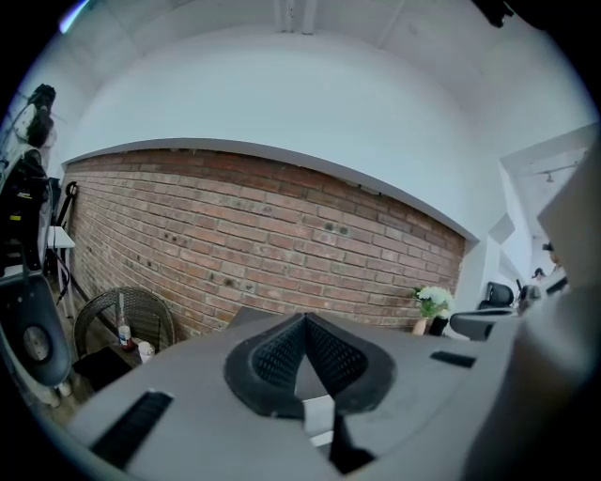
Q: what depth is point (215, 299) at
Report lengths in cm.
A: The camera is 57.9 cm from point (215, 299).
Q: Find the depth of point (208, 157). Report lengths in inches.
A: The depth is 22.7 in.
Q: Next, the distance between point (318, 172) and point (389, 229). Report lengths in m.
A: Roughly 0.454 m in a straight line.
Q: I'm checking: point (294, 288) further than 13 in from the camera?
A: yes
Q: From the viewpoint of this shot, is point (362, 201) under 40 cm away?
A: no
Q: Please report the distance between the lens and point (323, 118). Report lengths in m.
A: The depth is 0.485 m.
